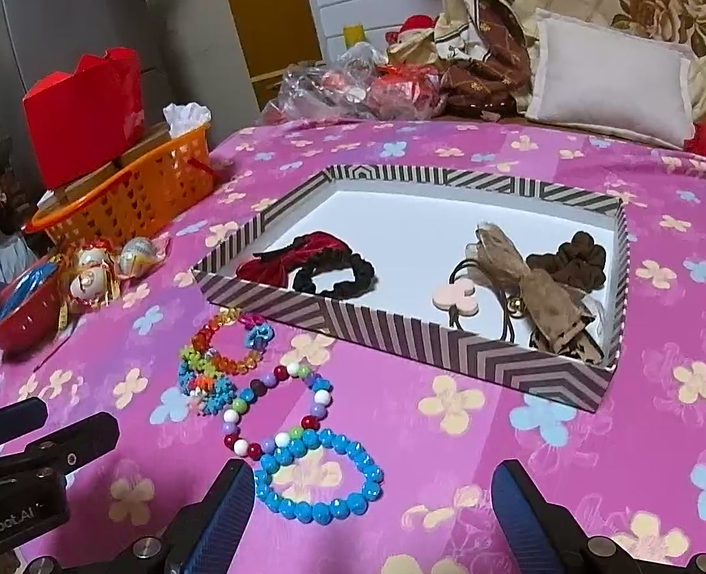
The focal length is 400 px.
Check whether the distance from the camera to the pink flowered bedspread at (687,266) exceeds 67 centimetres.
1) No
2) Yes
1)
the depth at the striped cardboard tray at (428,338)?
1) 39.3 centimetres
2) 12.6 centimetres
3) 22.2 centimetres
3)
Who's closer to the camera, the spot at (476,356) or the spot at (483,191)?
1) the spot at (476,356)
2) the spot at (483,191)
1)
